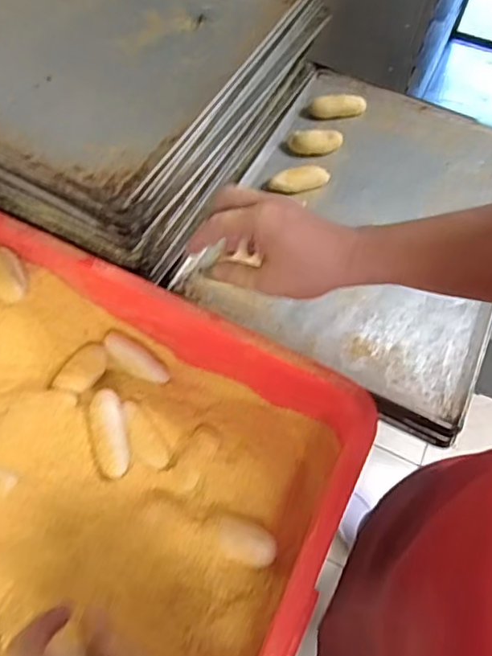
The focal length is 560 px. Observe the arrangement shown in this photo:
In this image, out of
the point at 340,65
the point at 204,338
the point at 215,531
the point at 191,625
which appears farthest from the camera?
the point at 340,65

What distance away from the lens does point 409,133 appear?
768 millimetres

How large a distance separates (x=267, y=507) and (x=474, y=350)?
275mm

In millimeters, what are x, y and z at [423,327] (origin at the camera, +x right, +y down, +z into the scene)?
(194, -2, 617)

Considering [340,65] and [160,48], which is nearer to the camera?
[160,48]

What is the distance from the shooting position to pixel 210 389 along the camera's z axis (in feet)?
1.921

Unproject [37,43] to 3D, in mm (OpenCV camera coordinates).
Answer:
(-223, -305, 579)

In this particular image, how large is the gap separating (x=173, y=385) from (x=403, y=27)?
5.022 ft

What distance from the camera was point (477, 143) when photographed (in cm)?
76.3

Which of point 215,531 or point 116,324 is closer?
point 215,531

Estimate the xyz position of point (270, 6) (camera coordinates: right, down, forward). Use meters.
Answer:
(0.029, -0.383, 0.642)

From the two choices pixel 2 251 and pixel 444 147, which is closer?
pixel 2 251

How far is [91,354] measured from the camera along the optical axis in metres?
0.579

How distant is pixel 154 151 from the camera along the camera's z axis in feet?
1.697

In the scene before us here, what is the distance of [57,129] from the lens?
52.6 cm

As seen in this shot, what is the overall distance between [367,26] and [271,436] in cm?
153.3

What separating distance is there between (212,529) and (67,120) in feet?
1.321

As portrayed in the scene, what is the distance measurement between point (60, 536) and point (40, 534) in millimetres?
16

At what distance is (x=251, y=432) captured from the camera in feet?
1.793

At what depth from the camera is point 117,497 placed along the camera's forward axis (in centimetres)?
49.5

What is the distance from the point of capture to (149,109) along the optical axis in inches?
21.77

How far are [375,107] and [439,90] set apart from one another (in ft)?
4.903

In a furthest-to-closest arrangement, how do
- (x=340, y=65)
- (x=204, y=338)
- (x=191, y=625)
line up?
(x=340, y=65)
(x=204, y=338)
(x=191, y=625)
